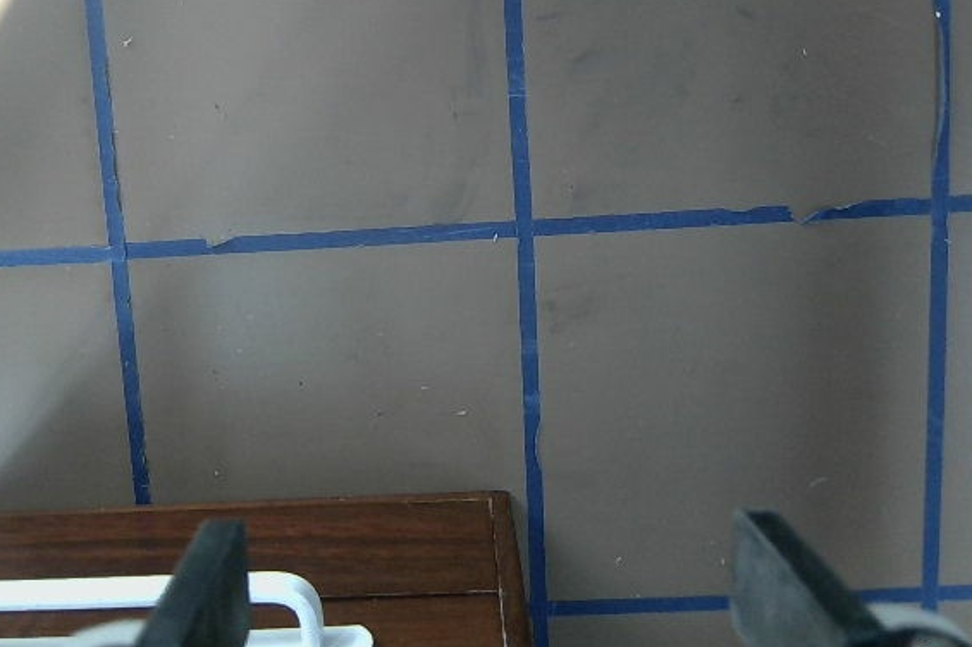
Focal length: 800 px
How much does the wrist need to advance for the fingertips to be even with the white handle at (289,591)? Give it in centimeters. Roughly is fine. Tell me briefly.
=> The gripper's remaining advance to be level with the white handle at (289,591) is 15 centimeters.
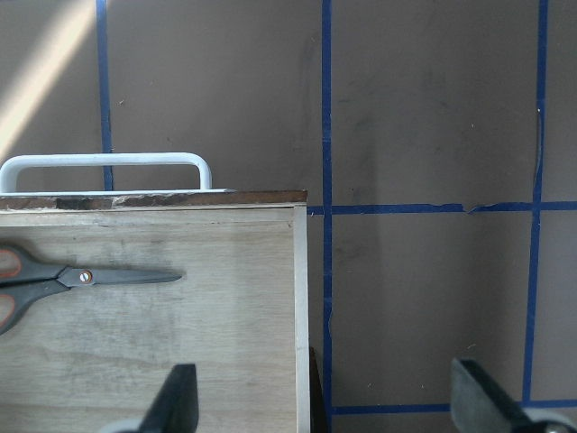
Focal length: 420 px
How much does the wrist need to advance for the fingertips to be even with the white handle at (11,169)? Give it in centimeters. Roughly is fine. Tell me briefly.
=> The gripper's remaining advance to be level with the white handle at (11,169) is 17 centimeters.
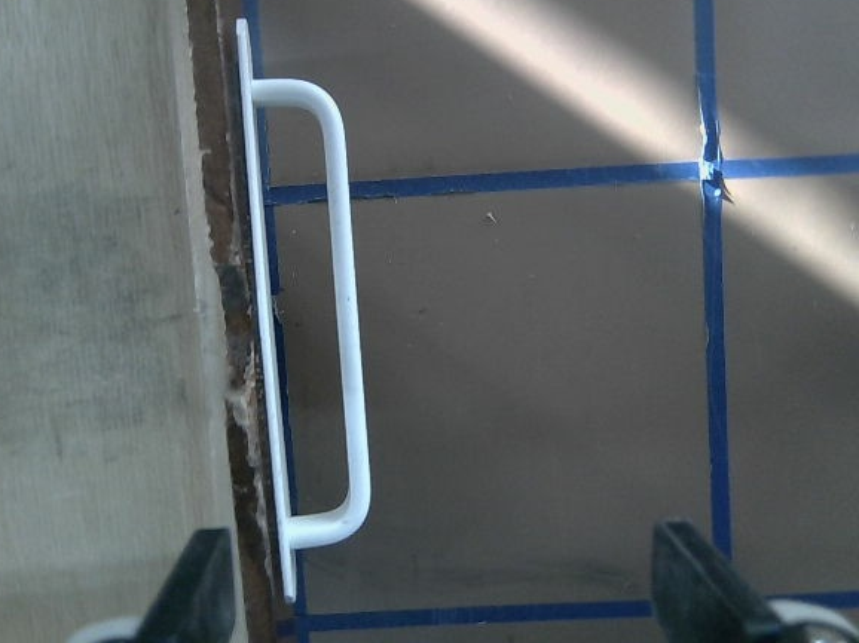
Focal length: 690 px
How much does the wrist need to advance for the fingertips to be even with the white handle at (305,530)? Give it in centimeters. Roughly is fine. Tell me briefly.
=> The gripper's remaining advance to be level with the white handle at (305,530) is 8 centimeters.
